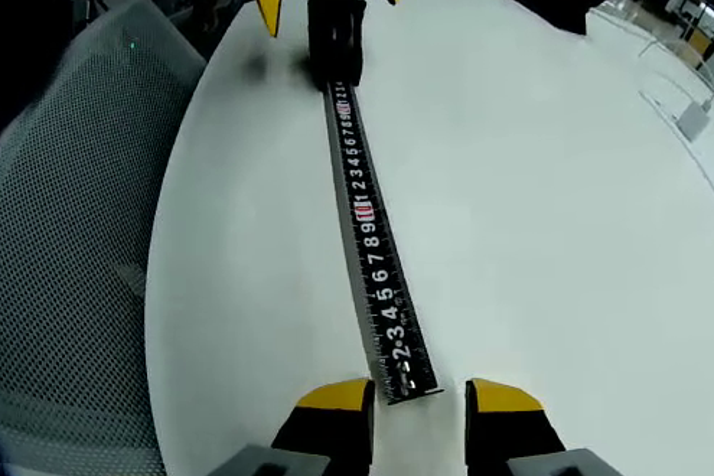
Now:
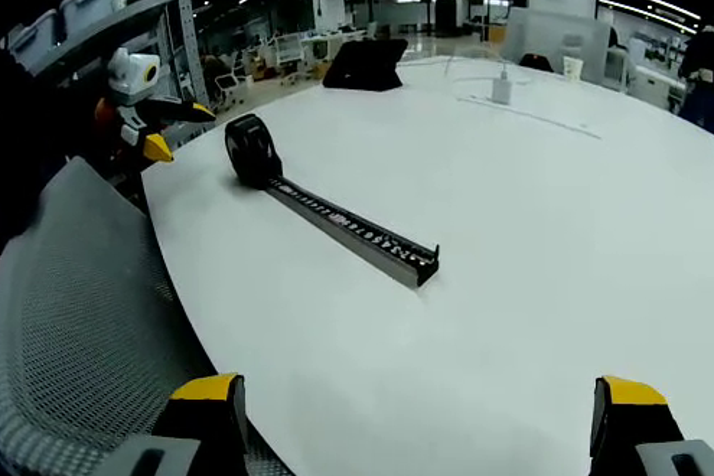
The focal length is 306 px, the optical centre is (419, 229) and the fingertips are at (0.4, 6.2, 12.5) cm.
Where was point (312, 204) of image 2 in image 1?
[352, 148]
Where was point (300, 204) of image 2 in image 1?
[340, 140]
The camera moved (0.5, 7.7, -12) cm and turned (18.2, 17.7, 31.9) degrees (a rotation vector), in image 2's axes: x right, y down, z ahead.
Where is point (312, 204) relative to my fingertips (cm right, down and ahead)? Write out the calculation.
Match in image 1: (352, 148)
Lens distortion: small
Without the rotation = (352, 148) rotated by (-18.2, -17.7, -31.9) degrees = (237, 320)
Disparity in y = 320 - 204 = 116 px
Pixels from centre = 320 - 229 = 91 px
Depth = (focal length * move down - pixels from centre * move ahead) / disparity = (306 * 7.7 - 91 * (-12)) / 116 = (2356.2 - (-1092)) / 116 = 3448.2 / 116 = 29.7 cm
Right of the camera ~ -10.8 cm
Down from the camera ~ -2.6 cm
From the fingertips = (right, down, depth) - fingertips = (-10.8, -2.6, 29.7) - (0.4, 6.2, 12.5) = (-11.2, -8.8, 17.2) cm
If I closed now, would that point be between the fingertips? no
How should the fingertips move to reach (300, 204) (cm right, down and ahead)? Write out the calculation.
Match in image 1: (340, 140)
Lens distortion: small
Without the rotation = (340, 140) rotated by (-18.2, -17.7, -31.9) degrees = (219, 320)
Disparity in y = 320 - 204 = 116 px
Pixels from centre = 320 - 229 = 91 px
Depth = (focal length * move down - pixels from centre * move ahead) / disparity = (306 * 7.7 - 91 * (-12)) / 116 = (2356.2 - (-1092)) / 116 = 3448.2 / 116 = 29.7 cm
Right of the camera ~ -12.1 cm
Down from the camera ~ -2.6 cm
From the fingertips = (right, down, depth) - fingertips = (-12.1, -2.6, 29.7) - (0.4, 6.2, 12.5) = (-12.5, -8.8, 17.2) cm
If I closed now, would that point be between the fingertips? no
